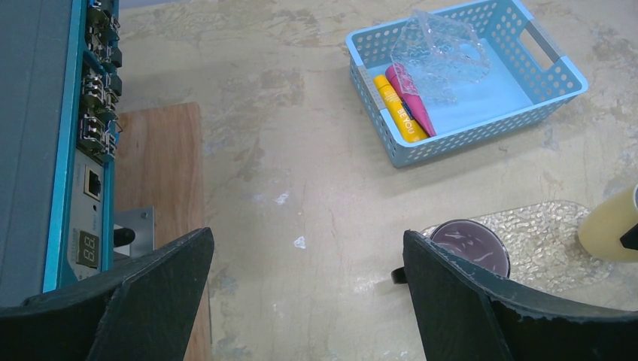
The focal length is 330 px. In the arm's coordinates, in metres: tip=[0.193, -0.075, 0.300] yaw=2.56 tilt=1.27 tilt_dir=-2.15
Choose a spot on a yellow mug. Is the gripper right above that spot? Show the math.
Yellow mug: pixel (608, 229)
Going straight down, the gripper lands at: (320, 296)
Gap right in the picture ≈ 0.332 m
Gap up in the picture ≈ 0.064 m
Picture right, in the arm's axes = (cos(yaw), sin(yaw)) = (cos(2.56), sin(2.56)) = (-0.836, 0.549)
Picture up, in the arm's axes = (-sin(yaw), cos(yaw)) = (-0.549, -0.836)
Move = gap right × picture right + gap up × picture up = 0.332 × (-0.836, 0.549) + 0.064 × (-0.549, -0.836) = (-0.313, 0.129) m
Target = tip + move = (0.193, -0.075) + (-0.313, 0.129) = (-0.120, 0.054) m
Length of the move = √((-0.313)² + 0.129²) = 0.339 m
Lined up (within 0.02 m)? 0.339 ≥ 0.02, so no
